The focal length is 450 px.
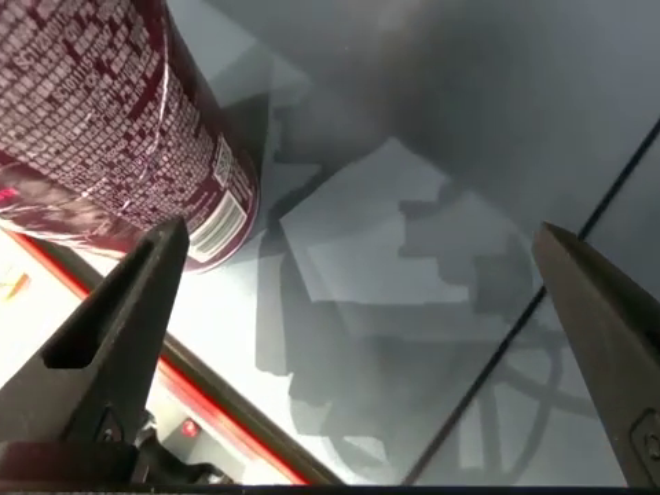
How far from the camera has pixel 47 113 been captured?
7.4 centimetres

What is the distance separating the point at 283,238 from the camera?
0.198 m

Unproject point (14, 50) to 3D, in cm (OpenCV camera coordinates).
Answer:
(-4.5, -2.8, 6.4)

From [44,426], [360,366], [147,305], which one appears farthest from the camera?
[360,366]

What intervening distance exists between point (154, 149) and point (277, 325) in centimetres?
10.5

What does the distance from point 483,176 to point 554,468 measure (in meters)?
0.125

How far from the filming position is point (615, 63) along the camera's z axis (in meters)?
0.219

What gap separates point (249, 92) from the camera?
21.1 centimetres

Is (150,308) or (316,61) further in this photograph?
(316,61)

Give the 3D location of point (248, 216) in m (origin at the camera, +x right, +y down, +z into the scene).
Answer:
(-0.033, -0.013, 0.182)

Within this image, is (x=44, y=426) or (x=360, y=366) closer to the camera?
(x=44, y=426)

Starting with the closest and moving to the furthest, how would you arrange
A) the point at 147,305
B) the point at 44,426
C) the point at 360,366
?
1. the point at 44,426
2. the point at 147,305
3. the point at 360,366

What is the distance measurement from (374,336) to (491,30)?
0.527 feet

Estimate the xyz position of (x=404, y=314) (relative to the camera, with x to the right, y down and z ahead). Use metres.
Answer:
(0.032, 0.028, 0.191)

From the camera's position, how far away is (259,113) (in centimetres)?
21.0

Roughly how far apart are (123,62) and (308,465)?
16.1cm

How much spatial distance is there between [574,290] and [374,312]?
9.9 cm

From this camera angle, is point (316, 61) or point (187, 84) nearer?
point (187, 84)

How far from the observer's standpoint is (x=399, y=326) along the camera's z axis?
0.190 metres

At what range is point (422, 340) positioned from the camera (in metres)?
0.189

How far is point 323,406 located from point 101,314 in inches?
4.59

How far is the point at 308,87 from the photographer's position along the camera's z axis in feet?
0.699

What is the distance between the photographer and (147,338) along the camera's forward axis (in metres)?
0.094
